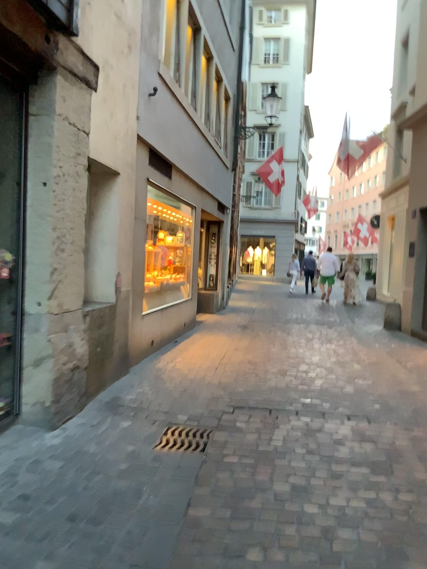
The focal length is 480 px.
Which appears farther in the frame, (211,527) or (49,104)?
(49,104)

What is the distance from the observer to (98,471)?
9.37 feet

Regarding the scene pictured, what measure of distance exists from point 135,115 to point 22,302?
2269mm

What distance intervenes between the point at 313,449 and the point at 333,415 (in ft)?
2.71

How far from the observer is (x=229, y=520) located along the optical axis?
2.42 meters

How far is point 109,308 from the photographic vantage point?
14.9ft

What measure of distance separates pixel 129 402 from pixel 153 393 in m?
0.38

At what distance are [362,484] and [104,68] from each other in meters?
3.78

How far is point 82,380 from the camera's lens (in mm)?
3844

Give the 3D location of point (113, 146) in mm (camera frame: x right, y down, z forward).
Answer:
(-925, -1227, 4438)

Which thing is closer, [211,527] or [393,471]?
[211,527]

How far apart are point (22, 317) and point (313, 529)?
2397 mm

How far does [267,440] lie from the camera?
3.54m

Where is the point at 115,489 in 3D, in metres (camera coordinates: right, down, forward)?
(-0.54, 1.18, 2.67)

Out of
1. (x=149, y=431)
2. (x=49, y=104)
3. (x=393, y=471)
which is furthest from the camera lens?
(x=149, y=431)

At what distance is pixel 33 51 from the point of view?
3010mm

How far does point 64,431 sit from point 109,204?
7.12 feet

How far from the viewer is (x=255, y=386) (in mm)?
4992

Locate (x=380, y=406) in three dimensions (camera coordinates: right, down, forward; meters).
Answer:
(1.58, 1.21, 4.48)

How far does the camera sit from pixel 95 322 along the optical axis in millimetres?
4160

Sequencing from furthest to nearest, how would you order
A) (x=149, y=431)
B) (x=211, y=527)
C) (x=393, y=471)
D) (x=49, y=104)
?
(x=149, y=431) → (x=49, y=104) → (x=393, y=471) → (x=211, y=527)

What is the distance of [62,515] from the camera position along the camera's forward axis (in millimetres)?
2350
